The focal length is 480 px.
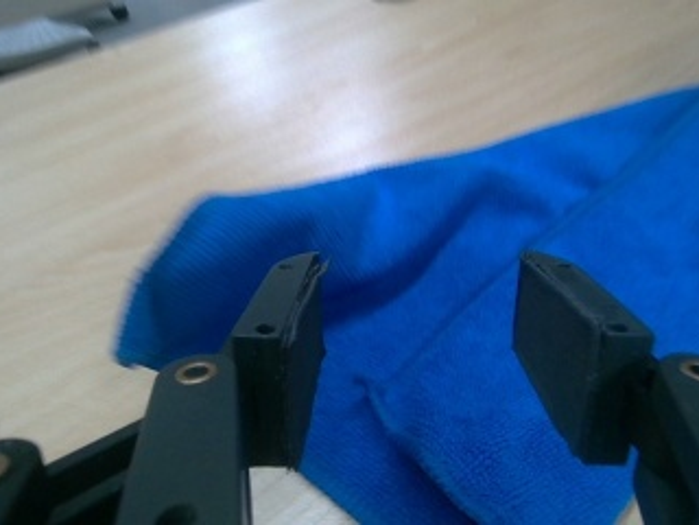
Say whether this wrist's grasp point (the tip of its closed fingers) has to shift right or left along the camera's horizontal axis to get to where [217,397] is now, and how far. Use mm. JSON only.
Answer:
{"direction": "left", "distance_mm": 33}

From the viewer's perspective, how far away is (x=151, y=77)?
0.358 m

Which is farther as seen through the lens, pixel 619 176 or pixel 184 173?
pixel 184 173

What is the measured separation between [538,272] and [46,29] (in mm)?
2047

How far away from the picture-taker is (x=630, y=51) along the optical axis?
335 millimetres

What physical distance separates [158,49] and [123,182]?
0.575ft

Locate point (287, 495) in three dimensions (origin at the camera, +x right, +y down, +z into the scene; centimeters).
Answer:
(-2.0, 7.6, 15.6)

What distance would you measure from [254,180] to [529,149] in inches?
6.02

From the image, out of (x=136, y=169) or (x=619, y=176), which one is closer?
(x=619, y=176)

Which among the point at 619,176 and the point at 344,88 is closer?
the point at 619,176

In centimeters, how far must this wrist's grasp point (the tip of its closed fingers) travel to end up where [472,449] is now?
7.5

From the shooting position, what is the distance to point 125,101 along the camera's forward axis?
0.338 m

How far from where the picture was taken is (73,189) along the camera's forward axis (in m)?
0.275

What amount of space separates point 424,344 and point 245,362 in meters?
0.123

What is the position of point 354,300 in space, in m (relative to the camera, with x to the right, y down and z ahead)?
(0.003, 0.016, 0.198)

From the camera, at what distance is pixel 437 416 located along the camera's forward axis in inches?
6.51

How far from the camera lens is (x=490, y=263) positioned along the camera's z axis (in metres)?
0.209

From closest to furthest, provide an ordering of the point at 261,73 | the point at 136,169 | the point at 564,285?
1. the point at 564,285
2. the point at 136,169
3. the point at 261,73

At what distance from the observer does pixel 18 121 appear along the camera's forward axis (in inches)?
12.99

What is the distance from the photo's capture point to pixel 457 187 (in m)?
0.222

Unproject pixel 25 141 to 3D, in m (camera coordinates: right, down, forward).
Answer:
(-0.208, -0.078, 0.313)

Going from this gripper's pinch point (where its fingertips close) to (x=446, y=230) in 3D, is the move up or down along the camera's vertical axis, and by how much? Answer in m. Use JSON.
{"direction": "up", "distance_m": 0.022}

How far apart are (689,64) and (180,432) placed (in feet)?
1.306

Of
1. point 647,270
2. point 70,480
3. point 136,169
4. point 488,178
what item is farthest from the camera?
point 136,169

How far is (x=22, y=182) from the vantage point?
0.928 feet

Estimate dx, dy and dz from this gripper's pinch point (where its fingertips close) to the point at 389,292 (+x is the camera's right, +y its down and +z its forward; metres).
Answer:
(0.002, 0.005, 0.089)
